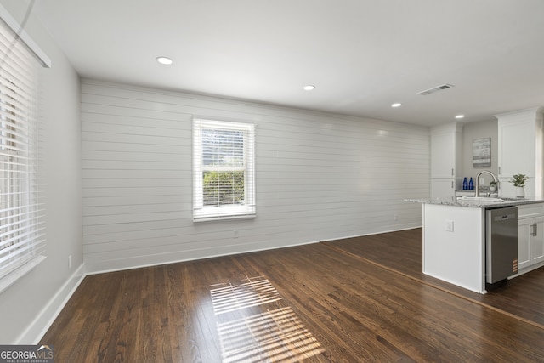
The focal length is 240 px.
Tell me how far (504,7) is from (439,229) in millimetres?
2340

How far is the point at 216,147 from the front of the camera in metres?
4.09

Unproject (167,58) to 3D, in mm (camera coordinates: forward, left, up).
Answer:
(2770, 1202, 1411)

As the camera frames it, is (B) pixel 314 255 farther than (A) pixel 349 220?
No

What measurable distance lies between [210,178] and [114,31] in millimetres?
2273

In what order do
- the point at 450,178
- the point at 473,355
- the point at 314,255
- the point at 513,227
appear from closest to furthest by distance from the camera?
the point at 473,355 → the point at 513,227 → the point at 314,255 → the point at 450,178

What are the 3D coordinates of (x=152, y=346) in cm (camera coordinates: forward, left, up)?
(187, 92, -128)

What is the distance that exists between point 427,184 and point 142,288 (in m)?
6.85

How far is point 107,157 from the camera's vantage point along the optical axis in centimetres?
340

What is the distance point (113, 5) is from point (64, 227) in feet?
7.32

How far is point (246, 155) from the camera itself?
434cm

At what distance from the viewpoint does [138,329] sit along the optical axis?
2.09m

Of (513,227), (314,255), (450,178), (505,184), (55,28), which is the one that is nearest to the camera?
(55,28)

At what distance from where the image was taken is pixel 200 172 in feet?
12.9

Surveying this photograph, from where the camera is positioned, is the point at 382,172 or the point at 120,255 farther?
the point at 382,172

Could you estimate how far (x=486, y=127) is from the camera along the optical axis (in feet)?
18.8

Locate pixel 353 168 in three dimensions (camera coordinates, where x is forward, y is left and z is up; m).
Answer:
(5.39, -1.81, 0.28)

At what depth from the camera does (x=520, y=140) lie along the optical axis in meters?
4.84

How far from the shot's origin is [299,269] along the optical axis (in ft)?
11.4

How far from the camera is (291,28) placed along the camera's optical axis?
7.34ft

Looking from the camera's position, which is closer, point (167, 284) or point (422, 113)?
point (167, 284)

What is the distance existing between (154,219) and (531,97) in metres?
6.44

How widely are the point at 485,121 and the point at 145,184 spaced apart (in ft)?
24.4
